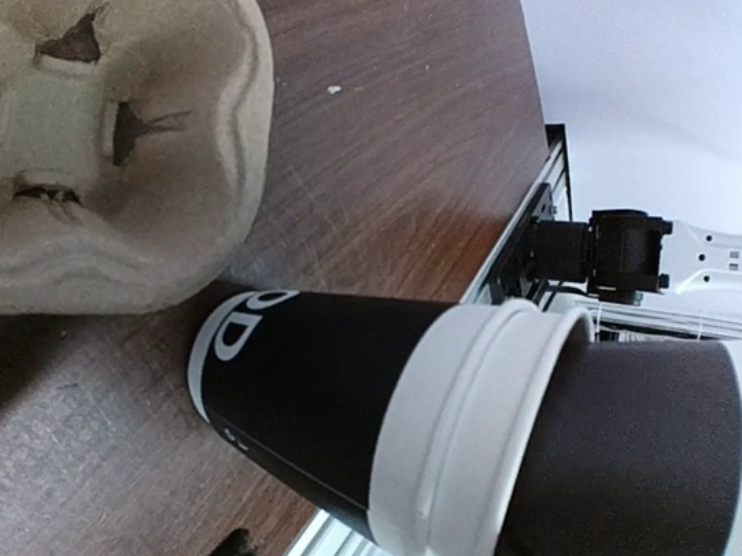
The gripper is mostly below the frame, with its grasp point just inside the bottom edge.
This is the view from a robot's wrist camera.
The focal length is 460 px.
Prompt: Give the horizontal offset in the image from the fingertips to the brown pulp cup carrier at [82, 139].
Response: left: 3.6 inches

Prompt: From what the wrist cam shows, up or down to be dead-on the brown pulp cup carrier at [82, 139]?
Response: up

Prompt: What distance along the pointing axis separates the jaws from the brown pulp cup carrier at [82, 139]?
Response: 2.6 inches

